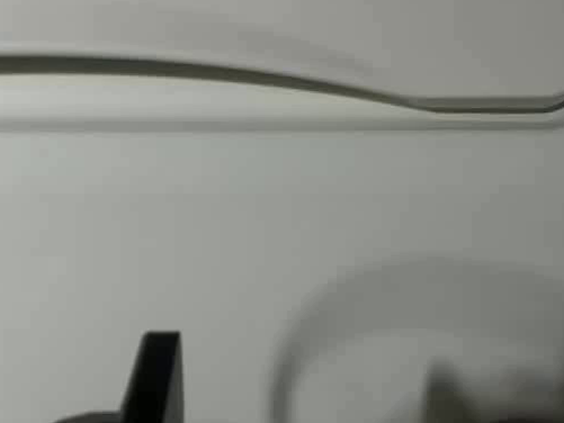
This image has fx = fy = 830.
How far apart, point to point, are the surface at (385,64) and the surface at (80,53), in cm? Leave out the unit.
13.7
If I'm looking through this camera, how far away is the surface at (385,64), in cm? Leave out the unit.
38.6
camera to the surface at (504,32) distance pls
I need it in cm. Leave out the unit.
40.3
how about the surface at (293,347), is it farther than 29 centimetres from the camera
yes
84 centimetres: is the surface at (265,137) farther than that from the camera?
no
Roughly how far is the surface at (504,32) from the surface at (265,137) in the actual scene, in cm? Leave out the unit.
12.9
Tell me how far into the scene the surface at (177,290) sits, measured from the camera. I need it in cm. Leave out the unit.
37.1
